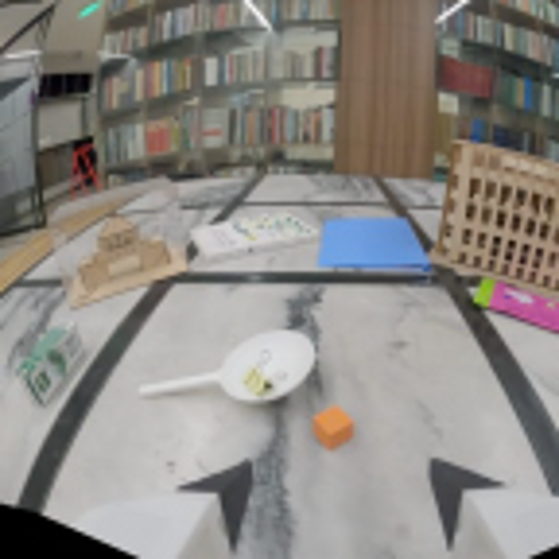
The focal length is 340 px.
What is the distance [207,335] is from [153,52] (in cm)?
263.4

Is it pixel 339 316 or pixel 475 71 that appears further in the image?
pixel 475 71

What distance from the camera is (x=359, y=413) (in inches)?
13.50

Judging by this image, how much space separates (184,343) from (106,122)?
2.710m

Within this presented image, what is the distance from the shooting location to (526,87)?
1.745 metres

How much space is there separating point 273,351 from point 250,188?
1142mm

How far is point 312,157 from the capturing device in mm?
2481

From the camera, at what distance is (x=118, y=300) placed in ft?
2.019

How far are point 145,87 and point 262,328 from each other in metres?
2.560

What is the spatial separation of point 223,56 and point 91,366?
237.7 cm

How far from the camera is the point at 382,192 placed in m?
1.300

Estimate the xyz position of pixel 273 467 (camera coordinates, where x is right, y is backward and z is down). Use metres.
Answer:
(-0.011, -0.289, 0.178)

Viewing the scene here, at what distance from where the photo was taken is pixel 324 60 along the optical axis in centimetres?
197.7

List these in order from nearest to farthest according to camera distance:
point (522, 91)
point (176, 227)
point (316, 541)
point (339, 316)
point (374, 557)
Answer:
point (374, 557) < point (316, 541) < point (339, 316) < point (176, 227) < point (522, 91)

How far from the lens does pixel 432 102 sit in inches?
77.63

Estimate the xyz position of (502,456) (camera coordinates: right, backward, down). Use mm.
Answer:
(222, -256, 180)

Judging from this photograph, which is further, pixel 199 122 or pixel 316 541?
pixel 199 122

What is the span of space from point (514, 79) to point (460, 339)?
2549 millimetres

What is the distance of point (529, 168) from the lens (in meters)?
0.498

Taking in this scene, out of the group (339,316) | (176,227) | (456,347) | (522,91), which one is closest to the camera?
(456,347)

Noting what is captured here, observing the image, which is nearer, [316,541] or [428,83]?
[316,541]

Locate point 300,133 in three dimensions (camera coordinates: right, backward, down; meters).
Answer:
(0.118, -2.220, -1.020)

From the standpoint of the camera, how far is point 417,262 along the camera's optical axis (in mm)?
666
